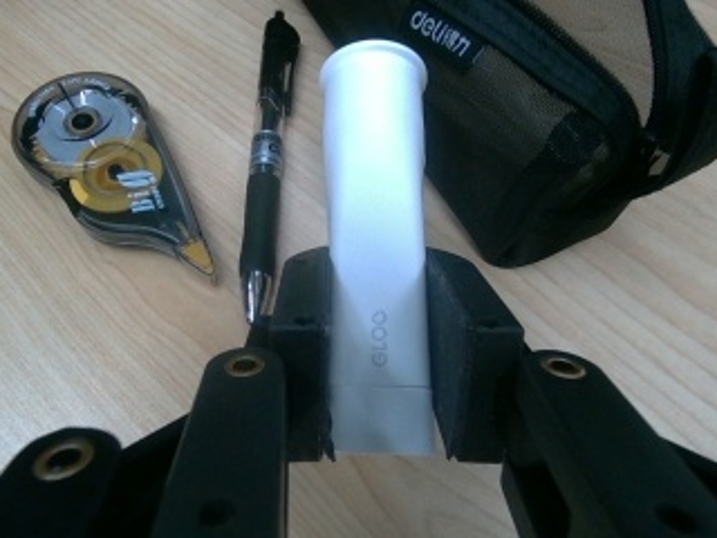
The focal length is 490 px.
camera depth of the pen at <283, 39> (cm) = 20.5
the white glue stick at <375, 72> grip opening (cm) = 2.0
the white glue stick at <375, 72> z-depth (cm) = 11.7
